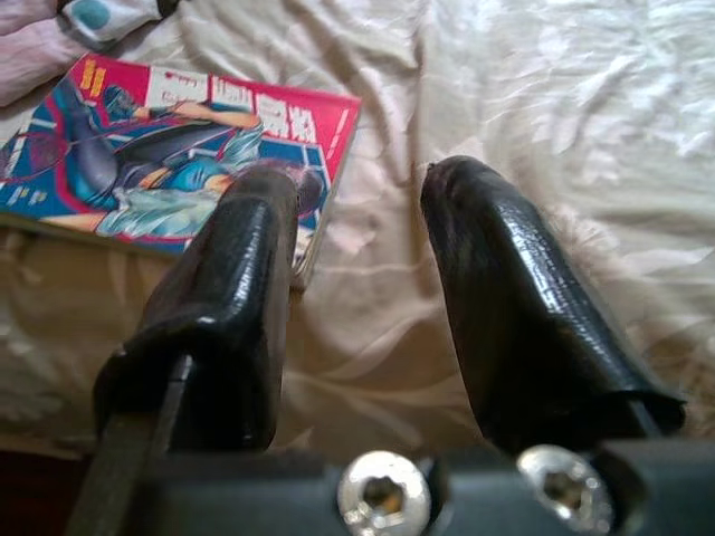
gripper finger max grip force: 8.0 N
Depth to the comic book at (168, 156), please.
28 centimeters.

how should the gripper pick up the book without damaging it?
Grip it gently across its closed spine so the cover and pages don't bend or tear.

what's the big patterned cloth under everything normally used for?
It's normally used to cover a bed.

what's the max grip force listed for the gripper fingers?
8.0 N

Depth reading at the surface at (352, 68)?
34 centimeters.

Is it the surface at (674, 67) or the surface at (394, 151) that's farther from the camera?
The surface at (674, 67).

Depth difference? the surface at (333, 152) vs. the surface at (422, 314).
4 centimeters.

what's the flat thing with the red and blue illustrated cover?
It's a paperback that looks like a comic book, with a drawn figure and a racket on the cover.

